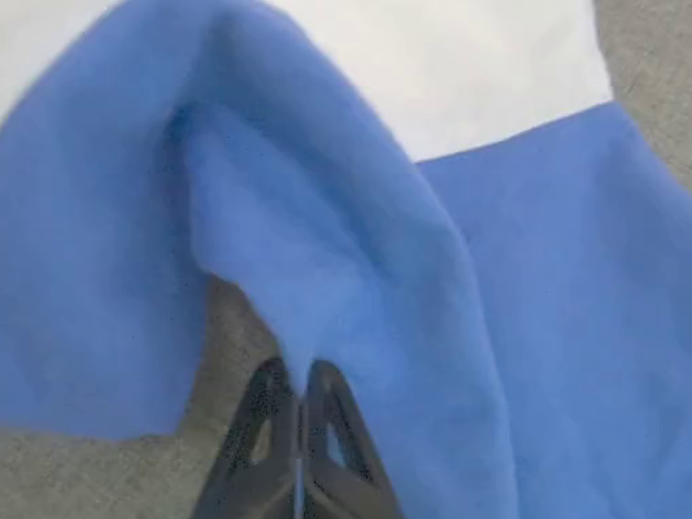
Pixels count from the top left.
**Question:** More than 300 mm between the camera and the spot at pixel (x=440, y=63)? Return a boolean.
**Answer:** false

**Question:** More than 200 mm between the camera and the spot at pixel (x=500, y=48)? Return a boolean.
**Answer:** false

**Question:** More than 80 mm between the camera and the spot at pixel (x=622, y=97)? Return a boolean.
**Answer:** true

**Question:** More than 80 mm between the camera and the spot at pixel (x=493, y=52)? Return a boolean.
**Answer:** true

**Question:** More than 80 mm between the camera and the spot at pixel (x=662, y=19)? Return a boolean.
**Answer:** true

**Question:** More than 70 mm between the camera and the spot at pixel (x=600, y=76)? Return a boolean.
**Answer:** true

